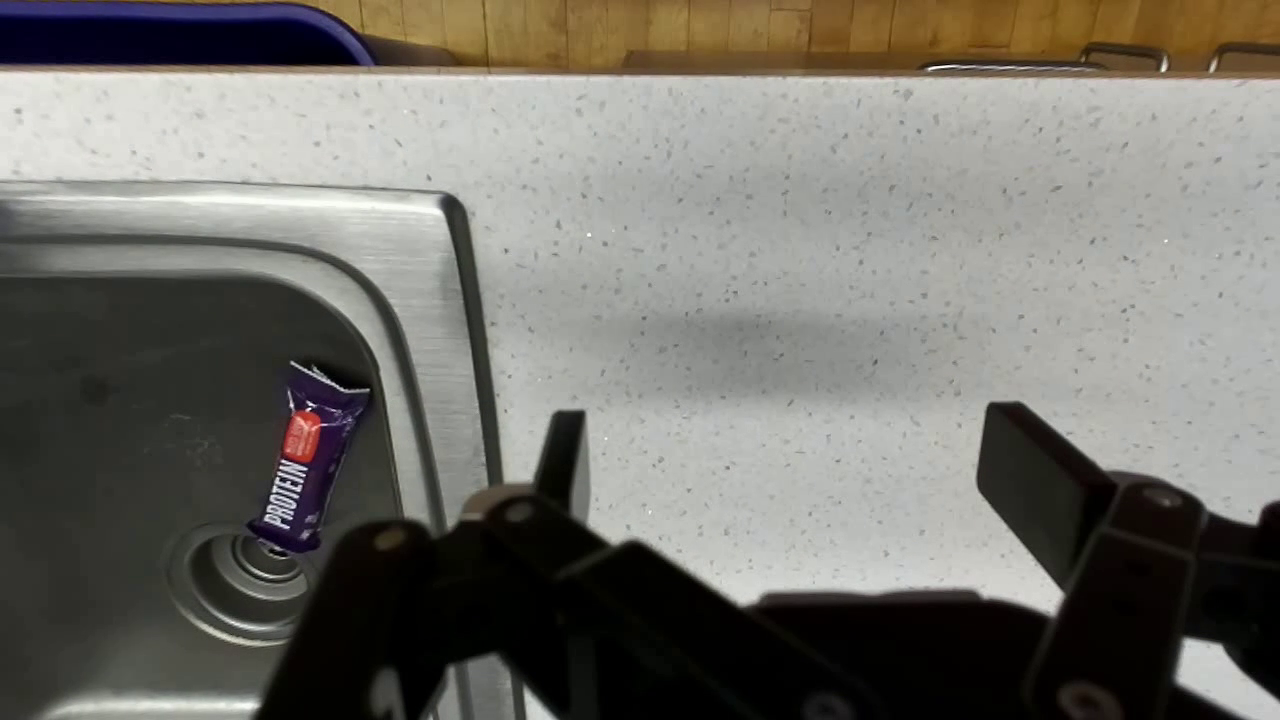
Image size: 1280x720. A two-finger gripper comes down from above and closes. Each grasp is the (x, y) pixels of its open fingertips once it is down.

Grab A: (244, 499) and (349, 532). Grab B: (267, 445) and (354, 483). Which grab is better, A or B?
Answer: B

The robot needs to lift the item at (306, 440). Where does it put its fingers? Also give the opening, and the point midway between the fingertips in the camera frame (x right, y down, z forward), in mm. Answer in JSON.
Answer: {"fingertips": [[270, 443], [357, 472]], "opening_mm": 58, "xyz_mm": [-221, 71, 485]}

